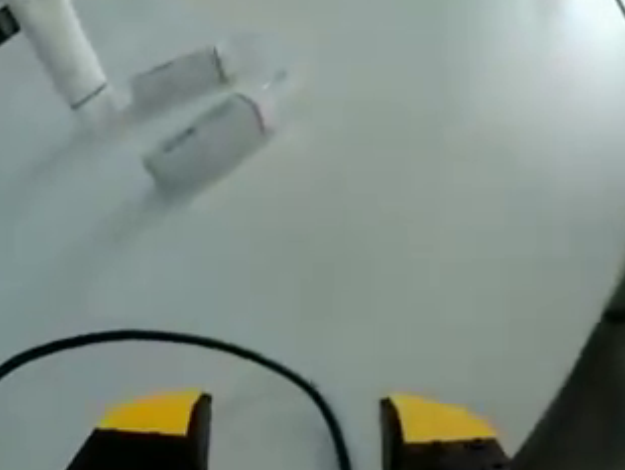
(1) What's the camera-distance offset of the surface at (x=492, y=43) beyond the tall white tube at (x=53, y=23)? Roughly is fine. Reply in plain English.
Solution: It's 6 cm farther away.
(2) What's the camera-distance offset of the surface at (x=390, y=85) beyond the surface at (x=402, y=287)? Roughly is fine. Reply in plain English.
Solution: It's 11 cm farther away.
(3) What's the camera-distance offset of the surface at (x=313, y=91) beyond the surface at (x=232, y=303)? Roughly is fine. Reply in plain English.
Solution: It's 11 cm farther away.
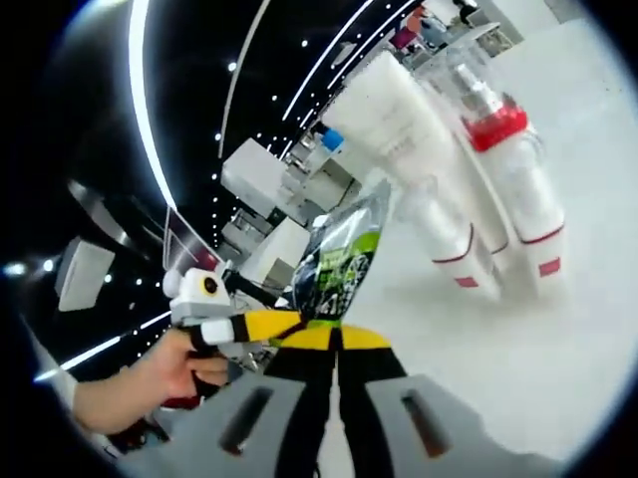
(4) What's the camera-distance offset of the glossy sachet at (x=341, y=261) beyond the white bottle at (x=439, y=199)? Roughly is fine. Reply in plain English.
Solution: It's 6 cm farther away.
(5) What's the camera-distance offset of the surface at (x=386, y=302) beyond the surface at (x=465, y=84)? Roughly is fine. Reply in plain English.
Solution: It's 18 cm farther away.
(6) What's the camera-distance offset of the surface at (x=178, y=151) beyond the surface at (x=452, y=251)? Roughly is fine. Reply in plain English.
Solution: It's 241 cm farther away.
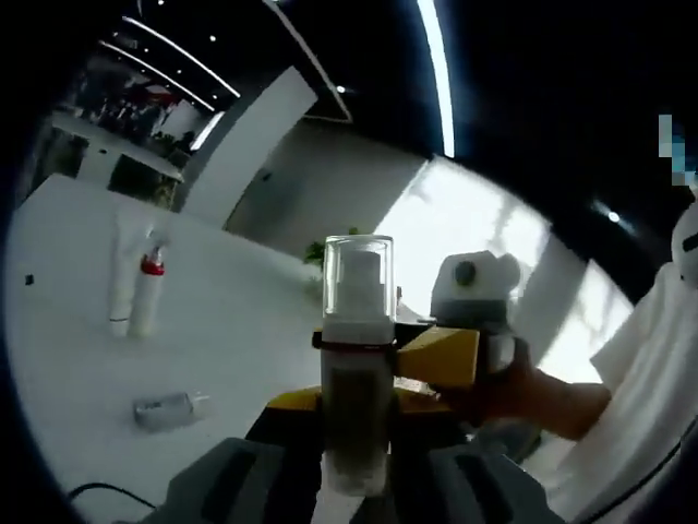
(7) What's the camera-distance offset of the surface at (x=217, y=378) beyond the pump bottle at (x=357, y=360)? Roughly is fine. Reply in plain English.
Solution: It's 22 cm farther away.
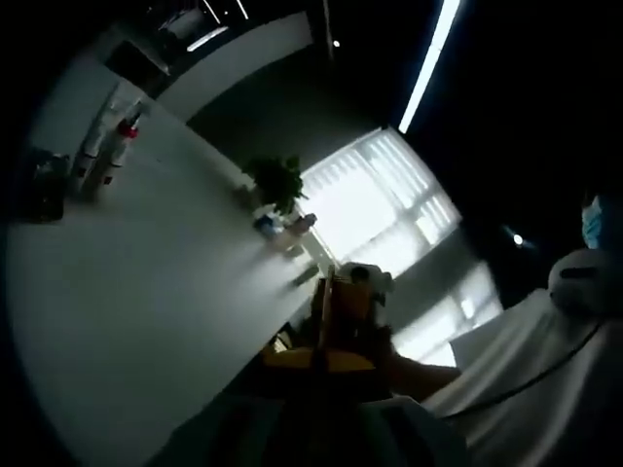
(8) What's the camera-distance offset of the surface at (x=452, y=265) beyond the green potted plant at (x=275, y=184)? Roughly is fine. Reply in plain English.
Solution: It's 115 cm farther away.
